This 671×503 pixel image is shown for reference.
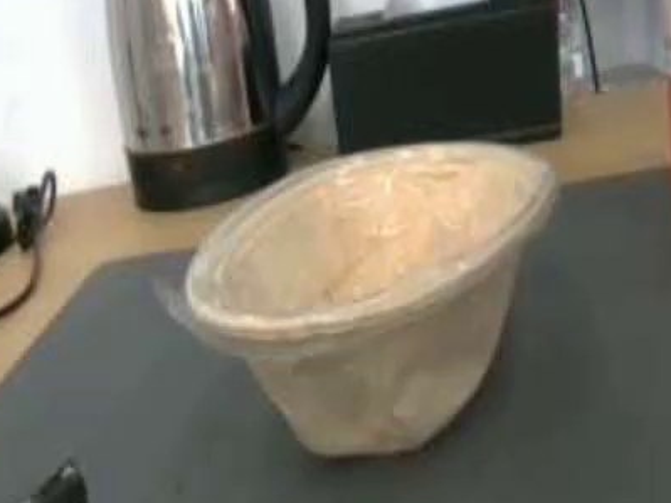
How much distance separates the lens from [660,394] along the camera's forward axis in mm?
345

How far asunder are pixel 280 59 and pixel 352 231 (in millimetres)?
447

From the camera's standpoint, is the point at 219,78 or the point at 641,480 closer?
the point at 641,480

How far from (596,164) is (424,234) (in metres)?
0.28

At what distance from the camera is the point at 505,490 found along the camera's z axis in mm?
308

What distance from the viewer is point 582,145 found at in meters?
0.71

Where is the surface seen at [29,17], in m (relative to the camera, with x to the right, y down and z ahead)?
(-0.322, -0.183, 0.898)

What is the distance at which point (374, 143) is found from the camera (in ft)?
2.48

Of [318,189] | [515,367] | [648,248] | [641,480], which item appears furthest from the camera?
[648,248]

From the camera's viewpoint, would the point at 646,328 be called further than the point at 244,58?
No

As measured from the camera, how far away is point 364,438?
1.077 ft

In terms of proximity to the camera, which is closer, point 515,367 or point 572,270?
point 515,367

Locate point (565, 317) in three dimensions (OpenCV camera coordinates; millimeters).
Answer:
(121, 26, 425)

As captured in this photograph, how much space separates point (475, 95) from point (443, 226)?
0.33 m

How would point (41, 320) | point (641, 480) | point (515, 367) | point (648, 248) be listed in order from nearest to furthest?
point (641, 480), point (515, 367), point (648, 248), point (41, 320)

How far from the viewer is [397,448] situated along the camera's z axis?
1.093 feet

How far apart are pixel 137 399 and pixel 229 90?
1.201ft

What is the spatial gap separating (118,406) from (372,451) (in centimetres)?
16.1

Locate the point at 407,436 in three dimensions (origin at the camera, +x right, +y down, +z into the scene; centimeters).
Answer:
(3.0, 5.7, 32.9)

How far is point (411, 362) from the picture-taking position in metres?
0.30

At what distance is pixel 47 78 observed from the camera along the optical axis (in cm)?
91.2

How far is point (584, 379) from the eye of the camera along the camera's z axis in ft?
1.21

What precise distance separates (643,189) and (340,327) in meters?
0.37
